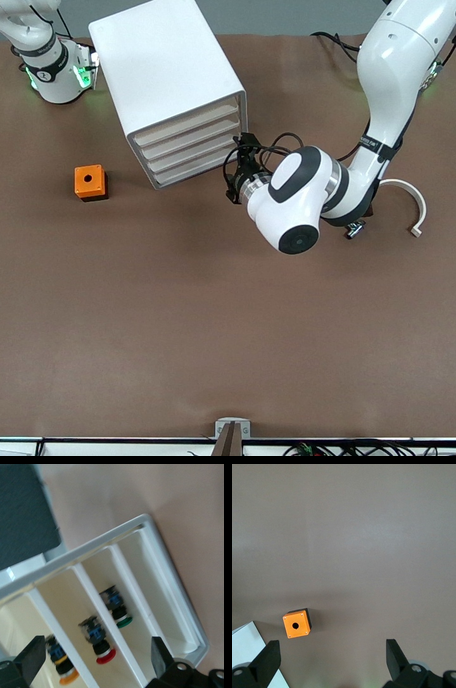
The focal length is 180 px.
Question: In gripper-forward terms, how far away is the button at pixel [64, 671] from the tips?
Options: 73 millimeters | 50 millimeters | 107 millimeters
Answer: 107 millimeters

Question: Sideways adjustment for the button at pixel [64, 671]?
Options: right by 61 millimeters | left by 61 millimeters
Answer: left by 61 millimeters

